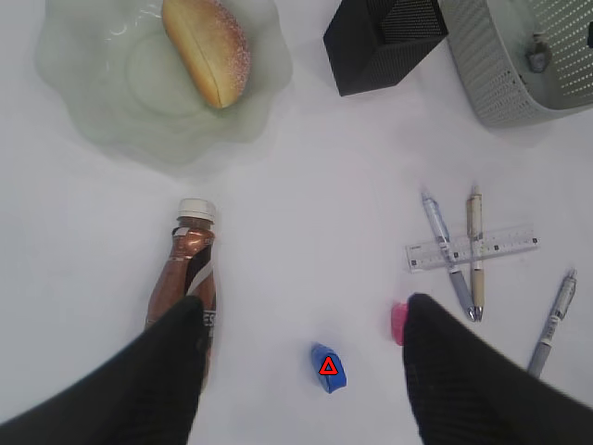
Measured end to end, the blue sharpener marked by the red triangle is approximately 4.7 cm.
